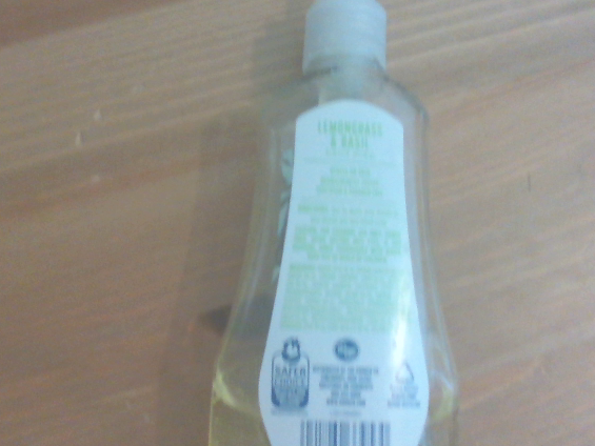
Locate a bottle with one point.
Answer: (340, 288)
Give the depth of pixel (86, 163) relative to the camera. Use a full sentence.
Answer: Seen from the camera, pixel (86, 163) lies at a depth of 21.9 cm.
